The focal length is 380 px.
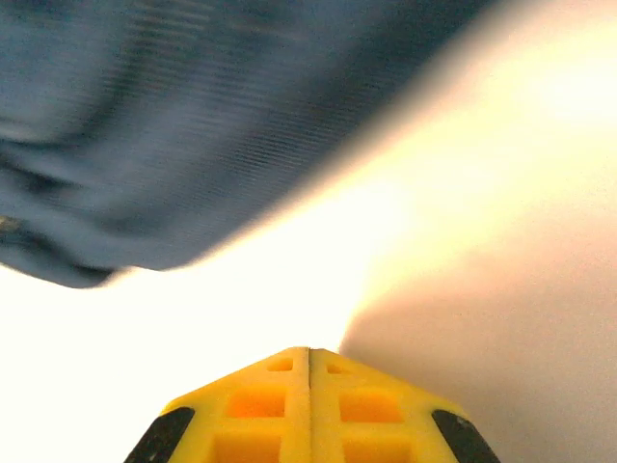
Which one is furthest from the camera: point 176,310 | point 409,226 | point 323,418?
point 176,310

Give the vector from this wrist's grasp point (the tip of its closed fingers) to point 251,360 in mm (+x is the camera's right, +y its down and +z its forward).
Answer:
(-18, 6, 22)

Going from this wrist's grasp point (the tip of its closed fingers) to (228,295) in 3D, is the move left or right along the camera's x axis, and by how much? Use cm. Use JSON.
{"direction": "left", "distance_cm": 2.6}

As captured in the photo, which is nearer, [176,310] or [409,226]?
[409,226]

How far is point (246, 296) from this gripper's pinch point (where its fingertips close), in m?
0.033

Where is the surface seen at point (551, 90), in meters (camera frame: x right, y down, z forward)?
(0.048, -0.028, 0.073)

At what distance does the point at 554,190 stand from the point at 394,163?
3.3cm

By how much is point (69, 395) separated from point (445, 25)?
0.207 m

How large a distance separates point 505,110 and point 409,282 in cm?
4.2

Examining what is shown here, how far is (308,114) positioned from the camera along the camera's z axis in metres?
0.091

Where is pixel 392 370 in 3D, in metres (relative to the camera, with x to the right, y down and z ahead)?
(0.021, 0.034, 0.092)

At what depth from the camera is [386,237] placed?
0.092 meters

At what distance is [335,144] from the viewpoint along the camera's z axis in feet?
0.303

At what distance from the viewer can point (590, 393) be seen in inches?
2.79

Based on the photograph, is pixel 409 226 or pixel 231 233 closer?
pixel 409 226

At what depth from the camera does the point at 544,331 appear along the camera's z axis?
0.075 meters

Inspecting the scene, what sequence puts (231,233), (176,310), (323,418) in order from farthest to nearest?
1. (176,310)
2. (231,233)
3. (323,418)

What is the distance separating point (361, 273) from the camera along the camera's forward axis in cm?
9.6

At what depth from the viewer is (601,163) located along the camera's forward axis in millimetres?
69

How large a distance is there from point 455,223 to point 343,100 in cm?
3.8

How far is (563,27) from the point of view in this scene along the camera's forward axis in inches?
2.81

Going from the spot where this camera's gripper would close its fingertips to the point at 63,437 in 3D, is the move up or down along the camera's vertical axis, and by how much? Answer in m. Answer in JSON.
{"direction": "down", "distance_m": 0.064}

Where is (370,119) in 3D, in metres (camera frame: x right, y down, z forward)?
(0.015, -0.027, 0.089)

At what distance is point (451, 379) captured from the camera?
0.277 ft

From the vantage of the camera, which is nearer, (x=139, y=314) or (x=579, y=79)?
(x=579, y=79)

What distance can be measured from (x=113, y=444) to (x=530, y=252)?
0.561 ft
